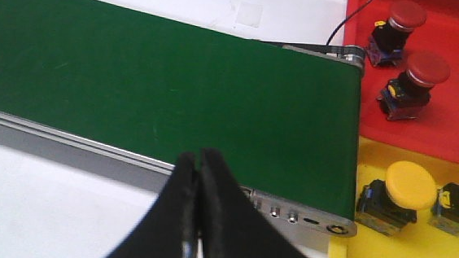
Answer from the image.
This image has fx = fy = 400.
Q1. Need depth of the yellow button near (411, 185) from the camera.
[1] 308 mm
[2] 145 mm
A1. 1

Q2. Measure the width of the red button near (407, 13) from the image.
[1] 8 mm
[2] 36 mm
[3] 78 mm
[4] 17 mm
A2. 2

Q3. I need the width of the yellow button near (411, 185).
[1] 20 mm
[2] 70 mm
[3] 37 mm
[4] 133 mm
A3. 3

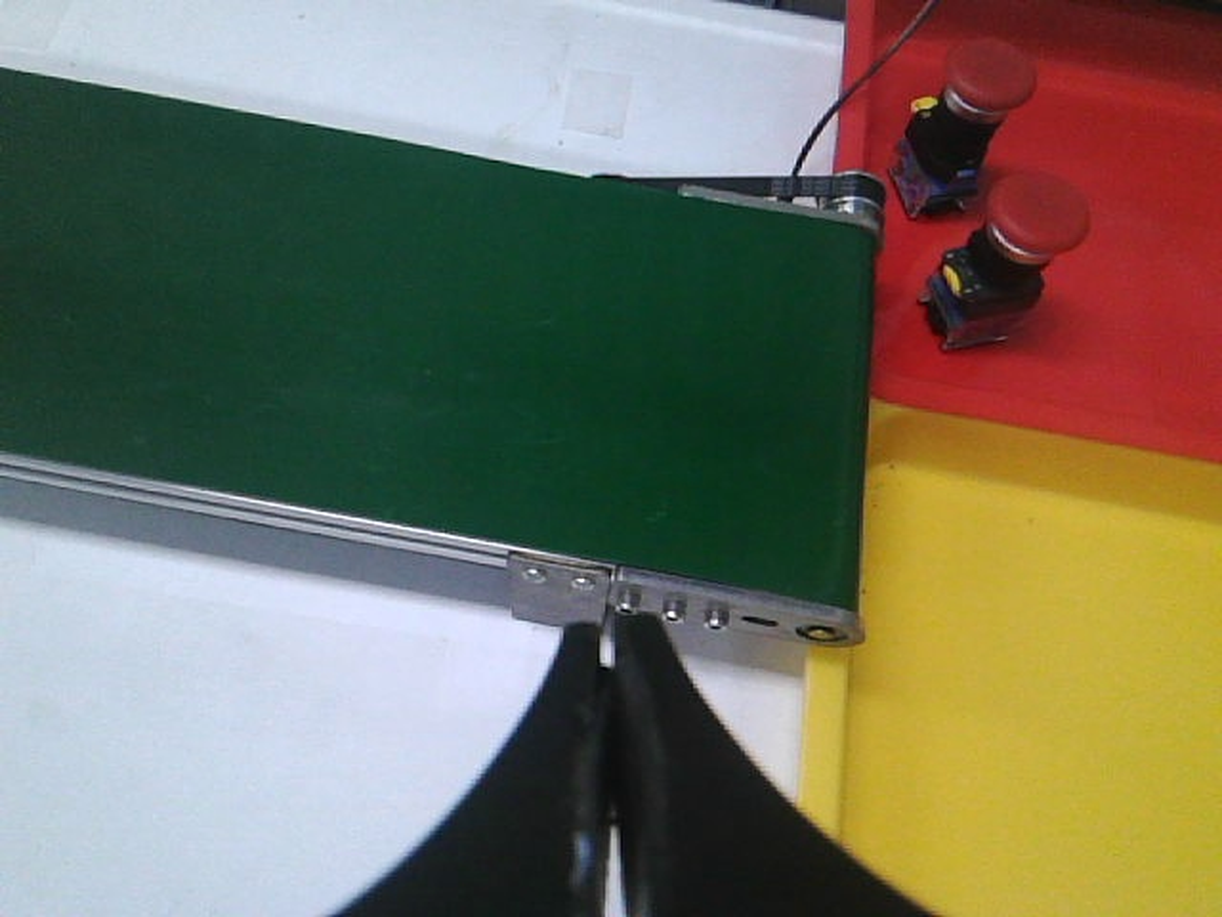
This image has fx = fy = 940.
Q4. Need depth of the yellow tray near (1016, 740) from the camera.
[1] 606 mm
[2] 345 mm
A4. 2

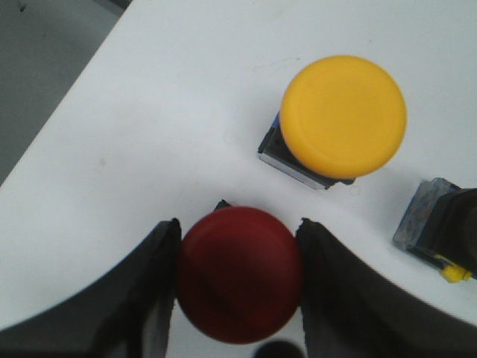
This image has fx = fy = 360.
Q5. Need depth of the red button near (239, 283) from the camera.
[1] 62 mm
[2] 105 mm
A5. 2

